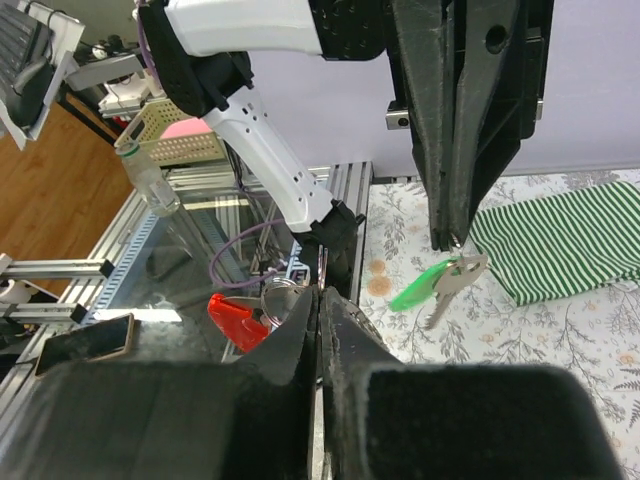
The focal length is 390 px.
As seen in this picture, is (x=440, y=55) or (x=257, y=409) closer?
(x=257, y=409)

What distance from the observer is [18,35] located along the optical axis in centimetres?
60.9

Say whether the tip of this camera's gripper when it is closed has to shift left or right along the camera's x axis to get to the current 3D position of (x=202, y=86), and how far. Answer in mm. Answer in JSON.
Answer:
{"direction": "left", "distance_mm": 133}

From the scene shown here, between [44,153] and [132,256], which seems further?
[44,153]

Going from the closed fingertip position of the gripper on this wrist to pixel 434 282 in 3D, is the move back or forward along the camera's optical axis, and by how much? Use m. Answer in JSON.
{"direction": "forward", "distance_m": 0.021}

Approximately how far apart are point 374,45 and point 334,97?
0.497m

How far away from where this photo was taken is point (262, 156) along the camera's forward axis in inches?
19.25

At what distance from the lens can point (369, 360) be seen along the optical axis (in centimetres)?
8.0

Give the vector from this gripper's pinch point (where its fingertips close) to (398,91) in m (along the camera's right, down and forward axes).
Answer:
(0.042, -0.103, 0.065)

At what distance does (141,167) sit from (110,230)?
7.65 inches

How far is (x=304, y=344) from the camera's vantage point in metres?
0.090

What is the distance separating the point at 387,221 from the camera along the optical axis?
2.378ft

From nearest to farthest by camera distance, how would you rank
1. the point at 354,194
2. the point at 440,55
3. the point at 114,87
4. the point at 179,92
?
1. the point at 440,55
2. the point at 179,92
3. the point at 354,194
4. the point at 114,87

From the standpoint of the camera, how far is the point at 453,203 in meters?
0.156

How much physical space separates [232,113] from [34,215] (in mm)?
1774

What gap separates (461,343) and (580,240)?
0.849ft

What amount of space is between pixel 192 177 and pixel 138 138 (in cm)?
24.5

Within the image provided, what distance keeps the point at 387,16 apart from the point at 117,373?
19.3 centimetres

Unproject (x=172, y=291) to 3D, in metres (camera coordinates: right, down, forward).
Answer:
(-0.277, 0.086, 0.716)

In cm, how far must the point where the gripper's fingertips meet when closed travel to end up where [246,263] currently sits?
59.4

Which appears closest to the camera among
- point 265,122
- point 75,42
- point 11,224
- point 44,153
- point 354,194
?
point 265,122

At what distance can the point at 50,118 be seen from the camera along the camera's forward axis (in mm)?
1908

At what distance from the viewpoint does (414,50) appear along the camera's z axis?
16.0 centimetres

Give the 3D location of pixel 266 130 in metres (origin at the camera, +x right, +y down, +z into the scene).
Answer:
(-0.071, -0.142, 0.486)

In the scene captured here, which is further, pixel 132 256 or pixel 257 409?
pixel 132 256

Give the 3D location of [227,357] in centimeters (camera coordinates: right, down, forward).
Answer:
(-14.8, 17.4, 60.2)

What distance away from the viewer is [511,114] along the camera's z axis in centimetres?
17.9
